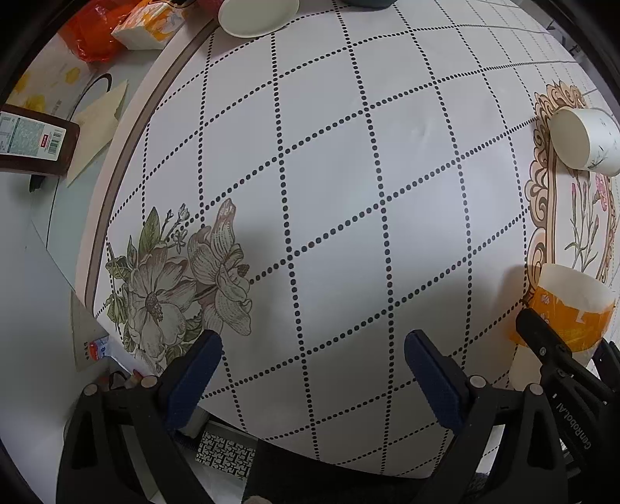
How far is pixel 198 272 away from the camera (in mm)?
151

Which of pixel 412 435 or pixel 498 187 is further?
pixel 412 435

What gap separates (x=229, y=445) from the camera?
52.3 cm

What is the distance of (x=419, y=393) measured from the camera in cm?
14.5

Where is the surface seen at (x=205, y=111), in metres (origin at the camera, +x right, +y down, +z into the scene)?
(-0.080, -0.115, 0.140)

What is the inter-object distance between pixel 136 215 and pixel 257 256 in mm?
115

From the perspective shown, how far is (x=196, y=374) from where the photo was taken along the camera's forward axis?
0.270 ft

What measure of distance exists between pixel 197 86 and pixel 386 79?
14.8 cm

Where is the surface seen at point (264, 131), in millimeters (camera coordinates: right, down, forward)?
(-31, -87, 138)

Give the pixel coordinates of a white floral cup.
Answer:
(584, 140)

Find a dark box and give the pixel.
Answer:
[35, 140]

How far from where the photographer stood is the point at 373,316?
0.143m

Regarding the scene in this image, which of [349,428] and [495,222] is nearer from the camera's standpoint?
[495,222]

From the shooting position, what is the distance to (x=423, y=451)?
0.495 ft

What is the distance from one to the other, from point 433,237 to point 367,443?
0.172 metres

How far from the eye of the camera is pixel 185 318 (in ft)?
0.514

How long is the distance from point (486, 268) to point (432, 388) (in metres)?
0.102

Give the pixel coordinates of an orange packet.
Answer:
[147, 25]

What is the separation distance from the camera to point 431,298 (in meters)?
0.139

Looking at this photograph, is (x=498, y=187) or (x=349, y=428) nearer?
(x=498, y=187)
